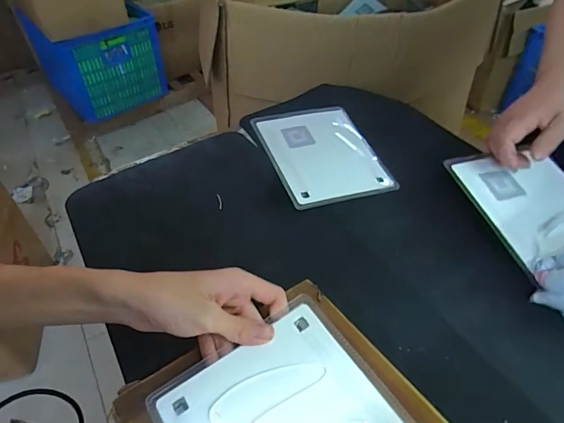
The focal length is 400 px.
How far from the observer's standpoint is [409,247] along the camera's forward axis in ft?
1.576

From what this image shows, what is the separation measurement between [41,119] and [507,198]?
7.055 ft

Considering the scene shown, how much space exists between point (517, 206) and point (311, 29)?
0.436 metres

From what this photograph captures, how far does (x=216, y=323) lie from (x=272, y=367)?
0.188 feet

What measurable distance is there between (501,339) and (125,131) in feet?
6.108

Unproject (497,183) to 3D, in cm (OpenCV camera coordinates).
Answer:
(24.5, -3.2, 48.0)

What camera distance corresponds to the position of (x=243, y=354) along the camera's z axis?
1.048 feet

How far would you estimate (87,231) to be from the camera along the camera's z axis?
52.6 cm

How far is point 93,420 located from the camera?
101.8 centimetres

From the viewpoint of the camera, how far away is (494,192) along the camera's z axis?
0.471 m

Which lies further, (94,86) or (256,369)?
(94,86)

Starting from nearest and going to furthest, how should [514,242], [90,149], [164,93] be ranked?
[514,242]
[90,149]
[164,93]

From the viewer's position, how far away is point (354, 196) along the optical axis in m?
0.522

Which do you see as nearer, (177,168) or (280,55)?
(177,168)

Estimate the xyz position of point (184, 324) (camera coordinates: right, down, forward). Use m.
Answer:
(-0.074, 0.086, 0.295)

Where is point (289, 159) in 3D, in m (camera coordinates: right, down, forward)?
(0.009, -0.070, 0.542)

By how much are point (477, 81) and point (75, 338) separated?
6.057ft

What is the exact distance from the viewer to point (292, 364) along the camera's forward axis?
0.316 meters

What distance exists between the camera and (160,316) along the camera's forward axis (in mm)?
294

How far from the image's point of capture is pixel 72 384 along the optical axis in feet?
3.604

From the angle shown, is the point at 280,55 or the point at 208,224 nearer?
the point at 208,224

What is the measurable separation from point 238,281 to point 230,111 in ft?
1.949

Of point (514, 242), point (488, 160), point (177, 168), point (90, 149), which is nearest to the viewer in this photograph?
point (514, 242)
